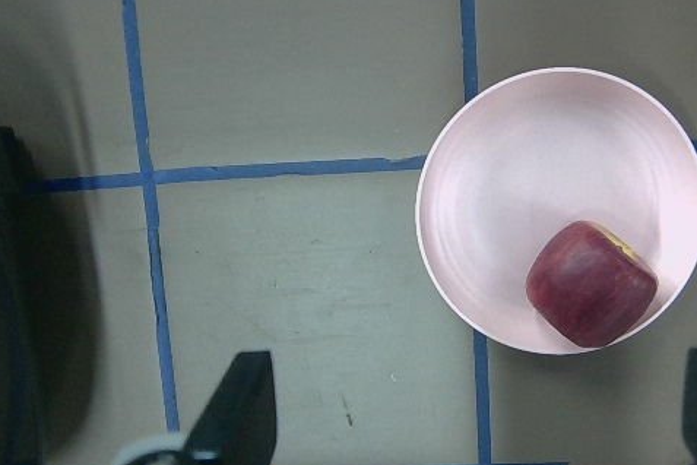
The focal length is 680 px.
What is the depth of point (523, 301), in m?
0.488
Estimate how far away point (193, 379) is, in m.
0.516
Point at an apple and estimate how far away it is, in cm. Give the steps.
Position in the image: (589, 285)
Edge pixels: (547, 242), (632, 327)
Size in pixels = √((632 - 547)² + (327 - 242)²) = 120 px
Real size ≈ 7.3 cm
Depth = focal length × real size / size in pixels = 680 × 7.3 / 120 = 41.4 cm
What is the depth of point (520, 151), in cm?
47.5
